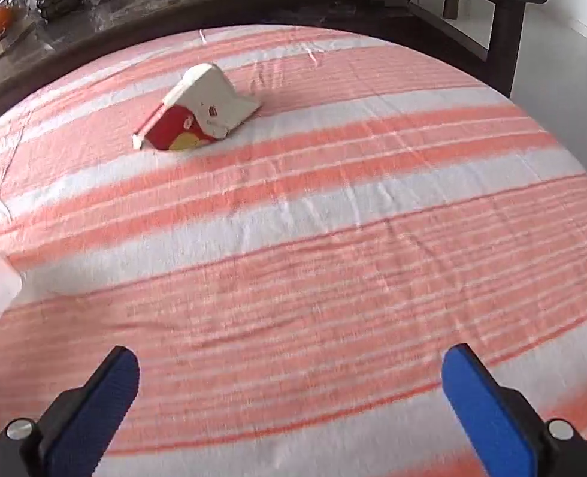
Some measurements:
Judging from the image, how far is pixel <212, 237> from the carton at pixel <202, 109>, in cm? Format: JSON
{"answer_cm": 9.1}
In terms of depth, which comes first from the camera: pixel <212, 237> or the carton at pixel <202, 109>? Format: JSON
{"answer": "pixel <212, 237>"}
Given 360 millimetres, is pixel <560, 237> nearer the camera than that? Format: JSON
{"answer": true}
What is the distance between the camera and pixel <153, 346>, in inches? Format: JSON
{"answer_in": 5.8}
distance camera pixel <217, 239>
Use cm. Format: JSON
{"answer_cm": 18.0}
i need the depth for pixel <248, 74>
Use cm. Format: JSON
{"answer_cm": 28.2}
